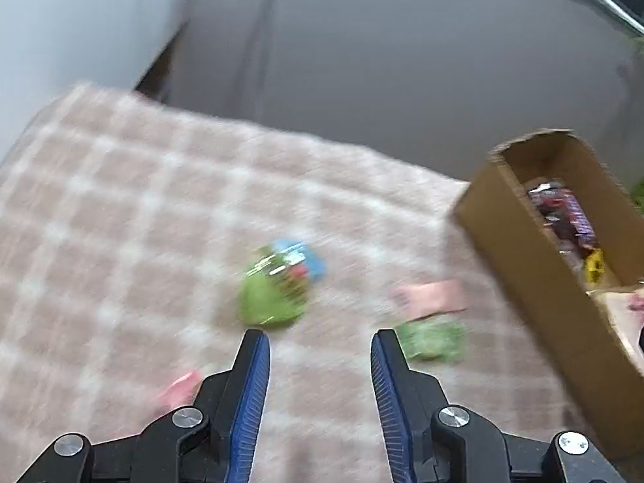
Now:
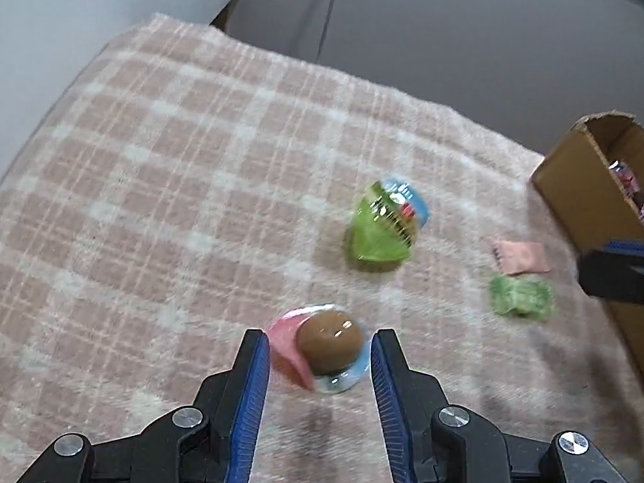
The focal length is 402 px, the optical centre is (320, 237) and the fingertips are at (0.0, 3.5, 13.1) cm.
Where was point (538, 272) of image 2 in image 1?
[450, 311]
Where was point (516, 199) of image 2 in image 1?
[432, 236]
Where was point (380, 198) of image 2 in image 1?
[271, 259]
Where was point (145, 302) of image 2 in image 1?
[68, 367]
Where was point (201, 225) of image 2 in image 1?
[111, 296]
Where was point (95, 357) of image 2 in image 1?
[31, 416]
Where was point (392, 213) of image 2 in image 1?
[284, 273]
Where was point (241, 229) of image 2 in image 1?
[146, 298]
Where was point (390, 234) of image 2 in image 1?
[282, 294]
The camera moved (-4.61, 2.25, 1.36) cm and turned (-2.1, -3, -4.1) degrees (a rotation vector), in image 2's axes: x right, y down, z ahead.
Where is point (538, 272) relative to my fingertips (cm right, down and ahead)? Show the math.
Same point in image 1: (450, 311)
Lens distortion: too large to triangulate
Estimated depth ≈ 23.3 cm
Right of the camera ≈ 14.2 cm
Down from the camera ≈ 2.2 cm
From the fingertips = (right, down, depth) - fingertips = (14.2, 2.2, 23.3) - (0.0, 3.5, 13.1) = (14.2, -1.3, 10.2) cm
Between the fingers? no
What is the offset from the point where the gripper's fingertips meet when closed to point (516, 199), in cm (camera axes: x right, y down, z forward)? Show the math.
Same point in image 1: (432, 236)
Lens distortion: too large to triangulate
Estimated depth ≈ 26.4 cm
Right of the camera ≈ 14.2 cm
Down from the camera ≈ -2.8 cm
From the fingertips = (right, down, depth) - fingertips = (14.2, -2.8, 26.4) - (0.0, 3.5, 13.1) = (14.2, -6.3, 13.3) cm
Between the fingers? no
